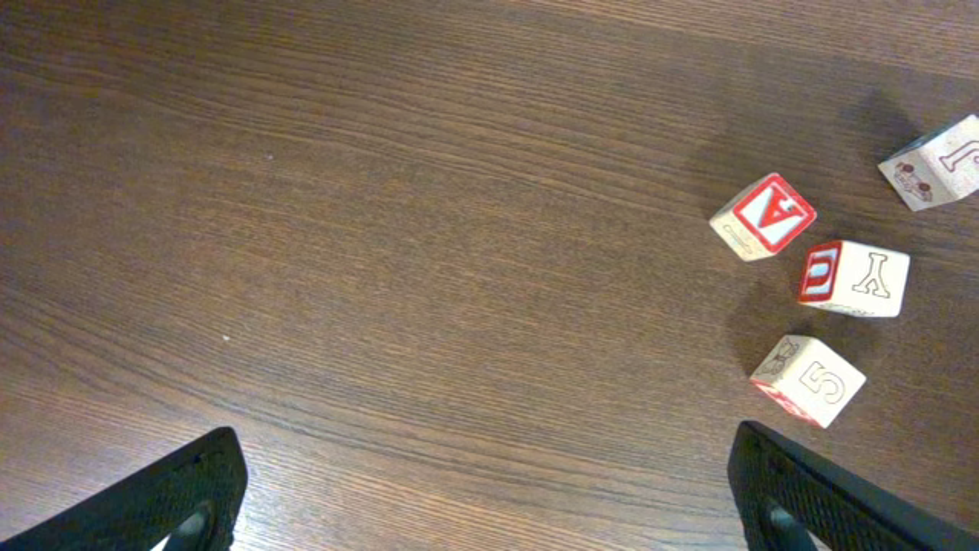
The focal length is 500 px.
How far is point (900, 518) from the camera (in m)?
0.06
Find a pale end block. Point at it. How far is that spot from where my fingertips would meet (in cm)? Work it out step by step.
Where the fingertips would meet: at (485, 453), depth ≈ 9.5 cm
Pale end block: at (929, 170), depth ≈ 23.6 cm
Ahead = object depth - fingertip depth = 23.6 - 9.5 = 14.1 cm
Right of the fingertips ≈ 21.1 cm
Down from the fingertips ≈ -8.5 cm
Distance = √(ahead² + right² + down²) = √(14.1² + 21.1² + (-8.5)²) = 26.8 cm
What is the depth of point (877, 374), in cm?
25.6
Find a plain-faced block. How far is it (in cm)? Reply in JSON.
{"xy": [803, 375], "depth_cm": 22.9}
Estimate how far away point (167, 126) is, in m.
0.30
